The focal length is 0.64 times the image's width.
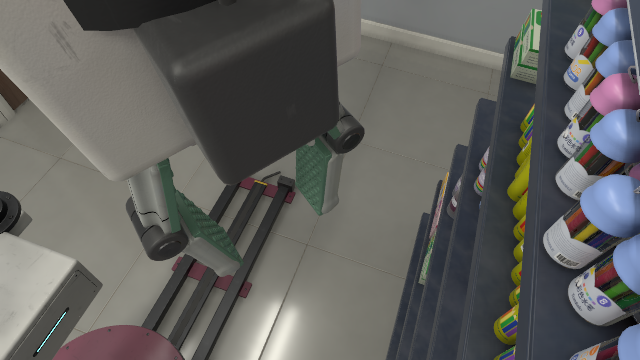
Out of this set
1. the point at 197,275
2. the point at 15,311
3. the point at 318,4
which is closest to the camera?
the point at 318,4

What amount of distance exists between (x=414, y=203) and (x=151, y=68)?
1809 millimetres

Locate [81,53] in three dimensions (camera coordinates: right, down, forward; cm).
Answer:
(-4.2, -2.2, 7.3)

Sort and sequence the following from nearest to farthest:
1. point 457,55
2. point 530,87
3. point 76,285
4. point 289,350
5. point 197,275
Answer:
point 76,285, point 530,87, point 289,350, point 197,275, point 457,55

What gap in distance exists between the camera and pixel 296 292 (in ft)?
5.165

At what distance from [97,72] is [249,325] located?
1537mm

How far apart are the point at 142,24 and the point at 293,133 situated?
36mm

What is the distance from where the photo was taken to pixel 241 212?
1.733m

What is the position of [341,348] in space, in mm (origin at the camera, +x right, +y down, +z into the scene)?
(76, 599, 1465)

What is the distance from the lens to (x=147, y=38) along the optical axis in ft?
0.224

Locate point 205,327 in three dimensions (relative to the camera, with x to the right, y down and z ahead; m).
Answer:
(-0.412, 0.531, 1.486)

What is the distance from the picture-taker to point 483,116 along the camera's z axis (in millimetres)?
1107

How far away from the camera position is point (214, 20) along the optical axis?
0.224 ft

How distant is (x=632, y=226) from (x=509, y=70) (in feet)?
2.135

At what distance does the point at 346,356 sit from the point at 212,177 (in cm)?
94.9

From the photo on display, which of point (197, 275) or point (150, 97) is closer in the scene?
point (150, 97)

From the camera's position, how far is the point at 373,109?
215.1 centimetres

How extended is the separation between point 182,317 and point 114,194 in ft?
2.172

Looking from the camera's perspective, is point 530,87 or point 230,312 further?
point 230,312

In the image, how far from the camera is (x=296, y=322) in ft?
4.954

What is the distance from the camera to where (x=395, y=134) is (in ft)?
6.754

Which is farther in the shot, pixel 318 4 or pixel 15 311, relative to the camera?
pixel 15 311

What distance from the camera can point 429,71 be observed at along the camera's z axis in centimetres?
234.4
